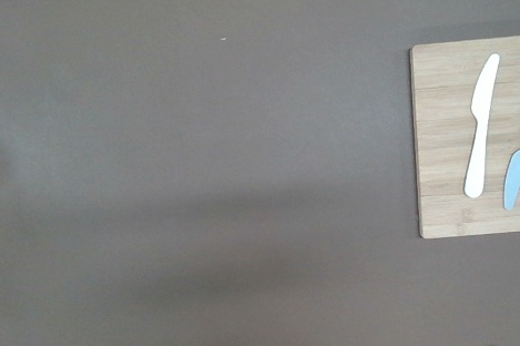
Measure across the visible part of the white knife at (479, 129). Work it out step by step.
Real size ≈ 16.7 cm
Opposite edges: (471, 196), (488, 57)
Size in pixels = √((488 - 471)² + (196 - 57)²) = 140 px
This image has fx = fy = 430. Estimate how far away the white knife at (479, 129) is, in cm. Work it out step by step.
Distance from the camera = focal length × real size / size in pixels = 430 × 16.7 / 140 = 51.3 cm
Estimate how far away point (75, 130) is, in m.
0.543
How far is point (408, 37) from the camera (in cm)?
52.1
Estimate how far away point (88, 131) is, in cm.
54.3
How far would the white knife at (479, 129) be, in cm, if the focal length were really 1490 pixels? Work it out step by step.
Distance from the camera = focal length × real size / size in pixels = 1490 × 16.7 / 140 = 177.7 cm
